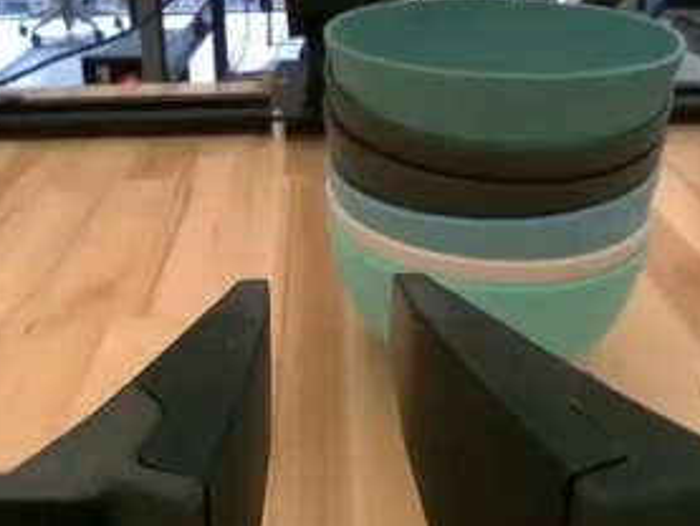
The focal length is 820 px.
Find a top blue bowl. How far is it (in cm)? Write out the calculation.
Position in the image: (448, 87)
Endpoints: (332, 73), (675, 73)
Apparent span = 675 - 332 = 343 px
Real span ≈ 13.1 cm
Distance = focal length · real span / apparent span = 820 · 13.1 / 343 = 31.3 cm
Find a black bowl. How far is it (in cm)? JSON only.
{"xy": [425, 150], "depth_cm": 31.9}
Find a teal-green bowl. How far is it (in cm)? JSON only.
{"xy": [559, 314], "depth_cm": 33.1}
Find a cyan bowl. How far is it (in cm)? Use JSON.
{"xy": [577, 233], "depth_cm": 31.8}
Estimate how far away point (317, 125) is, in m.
0.766
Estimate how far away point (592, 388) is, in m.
0.072
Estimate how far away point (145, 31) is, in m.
2.066
